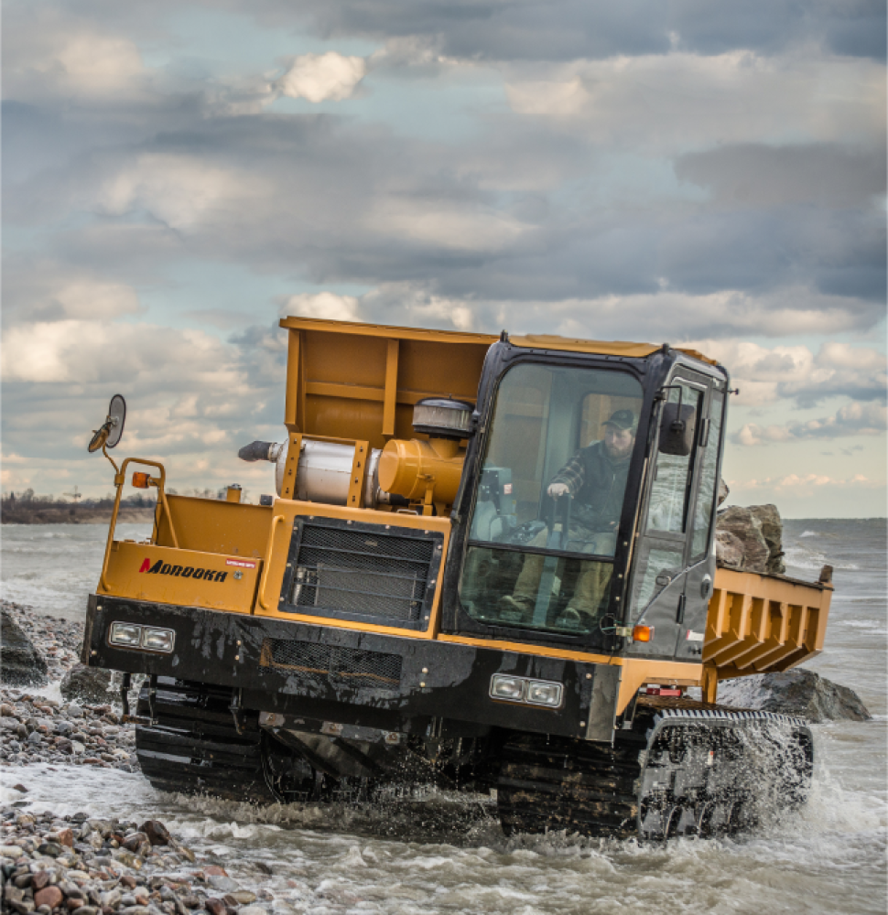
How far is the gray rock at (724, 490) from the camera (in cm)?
1410.5
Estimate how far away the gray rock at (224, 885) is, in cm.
1070.3
